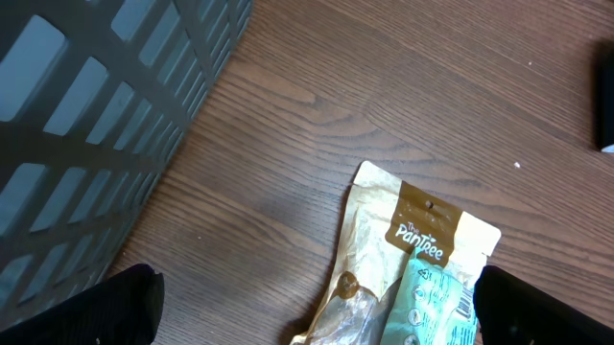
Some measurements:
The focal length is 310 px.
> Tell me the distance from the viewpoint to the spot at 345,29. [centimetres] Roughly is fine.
31 cm
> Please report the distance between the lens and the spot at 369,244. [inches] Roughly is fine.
11 in
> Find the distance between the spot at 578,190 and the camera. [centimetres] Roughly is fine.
33 cm
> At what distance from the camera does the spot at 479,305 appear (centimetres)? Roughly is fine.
9 cm
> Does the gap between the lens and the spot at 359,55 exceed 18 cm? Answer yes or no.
yes
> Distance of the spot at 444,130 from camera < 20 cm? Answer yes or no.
no
